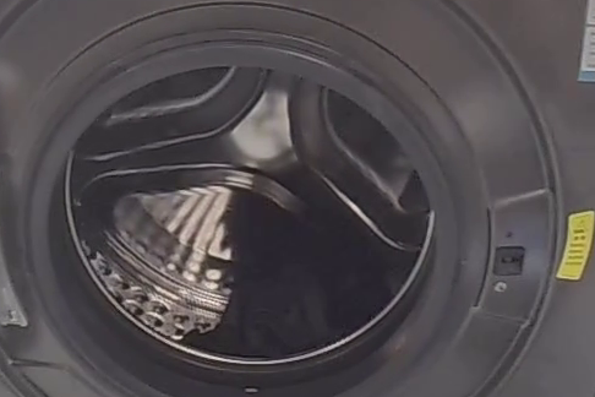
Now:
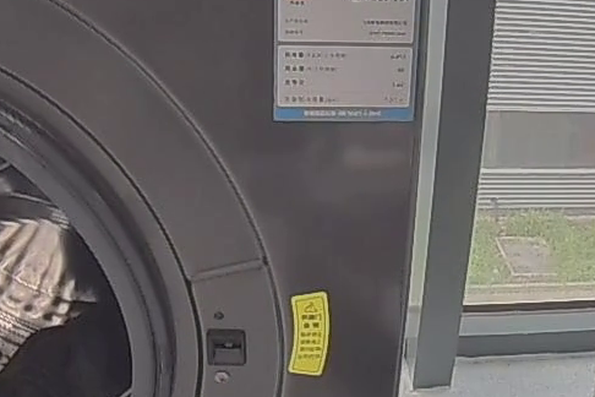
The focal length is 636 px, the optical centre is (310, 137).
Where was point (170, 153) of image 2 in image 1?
[498, 106]
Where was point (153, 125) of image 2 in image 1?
[490, 84]
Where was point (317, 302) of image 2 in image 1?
[587, 219]
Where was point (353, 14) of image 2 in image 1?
out of view
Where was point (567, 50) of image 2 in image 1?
out of view
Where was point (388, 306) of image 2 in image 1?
out of view
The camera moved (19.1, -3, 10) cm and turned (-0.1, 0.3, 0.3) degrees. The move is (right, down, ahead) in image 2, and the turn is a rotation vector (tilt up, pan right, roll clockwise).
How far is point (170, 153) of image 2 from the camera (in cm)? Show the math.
Match in image 1: (498, 106)
Lens distortion: small
Corrected for the turn = (498, 106) rotated by (0.1, -0.3, -0.3) degrees = (494, 104)
Shift in x = 494 − 170 = 324 px
Pixels from centre = 494 − 310 = 184 px
Depth = (focal length × move right − pixels from centre × move ahead) ÷ shift = (636 × 19.1 − 184 × 10) ÷ 324 = (12147.6 − 1840) ÷ 324 = 10307.6 ÷ 324 = 31.8 cm
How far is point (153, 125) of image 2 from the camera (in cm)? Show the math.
Match in image 1: (490, 84)
Lens distortion: small
Corrected for the turn = (490, 84) rotated by (0.1, -0.3, -0.3) degrees = (486, 82)
Shift in x = 486 − 153 = 333 px
Pixels from centre = 486 − 310 = 176 px
Depth = (focal length × move right − pixels from centre × move ahead) ÷ shift = (636 × 19.1 − 176 × 10) ÷ 333 = (12147.6 − 1760) ÷ 333 = 10387.6 ÷ 333 = 31.2 cm
